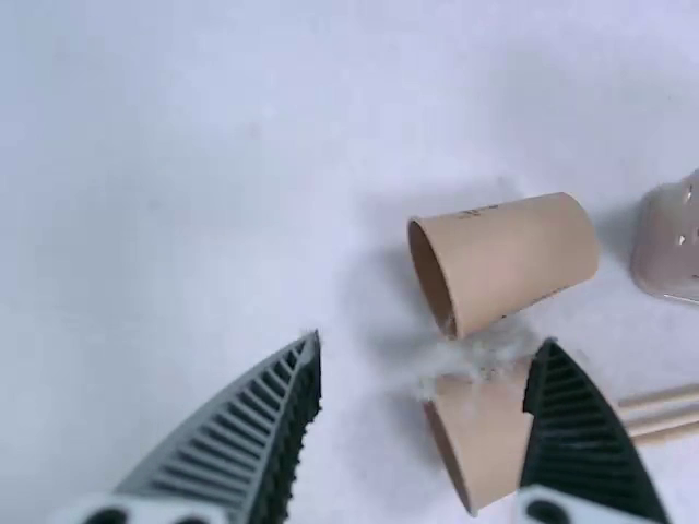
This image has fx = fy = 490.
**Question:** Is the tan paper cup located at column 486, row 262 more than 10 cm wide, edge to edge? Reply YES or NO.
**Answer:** NO

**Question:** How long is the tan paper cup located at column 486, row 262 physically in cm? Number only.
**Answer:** 10.1

